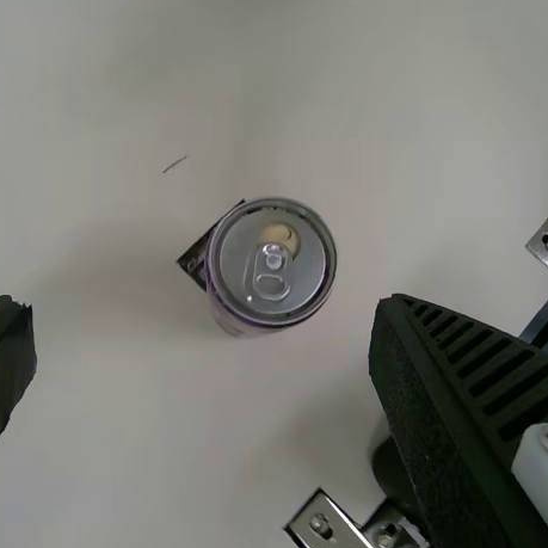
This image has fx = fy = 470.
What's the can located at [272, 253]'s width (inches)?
Best guess: 2.2 inches.

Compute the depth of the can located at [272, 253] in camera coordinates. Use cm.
That's 19.6 centimeters.

